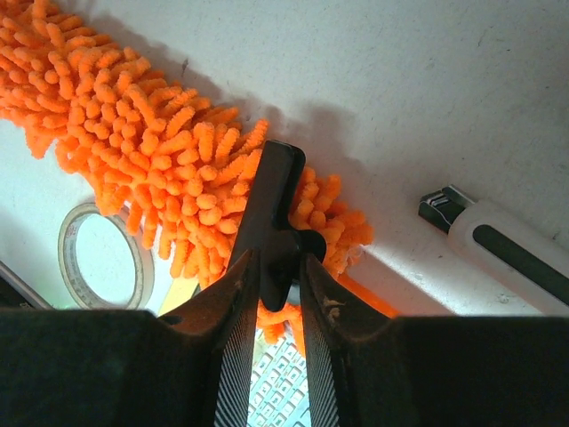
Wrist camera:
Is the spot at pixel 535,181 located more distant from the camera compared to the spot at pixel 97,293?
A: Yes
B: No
B
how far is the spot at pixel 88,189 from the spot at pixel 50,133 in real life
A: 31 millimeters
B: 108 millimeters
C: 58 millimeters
C
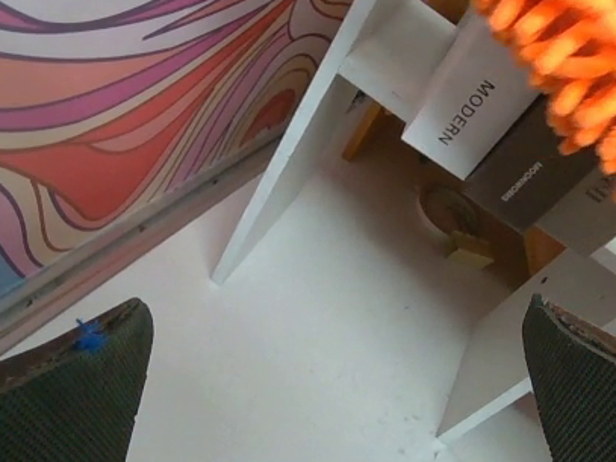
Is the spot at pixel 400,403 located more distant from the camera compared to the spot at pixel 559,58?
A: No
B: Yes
B
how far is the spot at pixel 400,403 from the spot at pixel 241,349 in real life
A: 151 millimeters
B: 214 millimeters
A
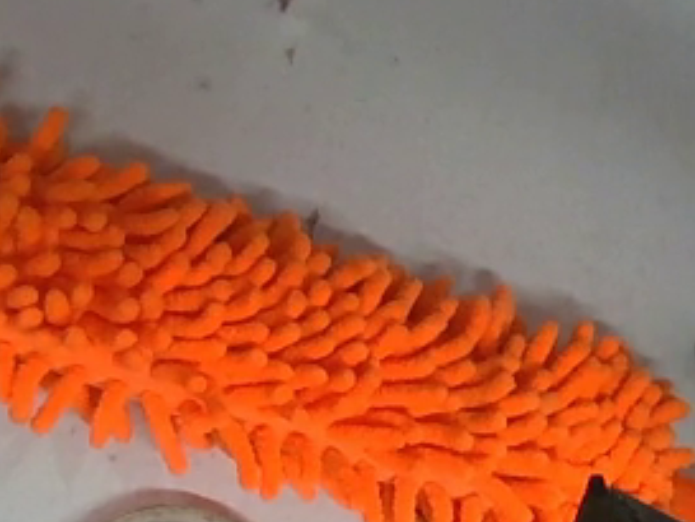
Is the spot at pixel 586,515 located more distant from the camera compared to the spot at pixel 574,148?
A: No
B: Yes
A
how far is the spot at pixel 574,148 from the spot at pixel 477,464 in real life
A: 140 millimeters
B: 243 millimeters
A
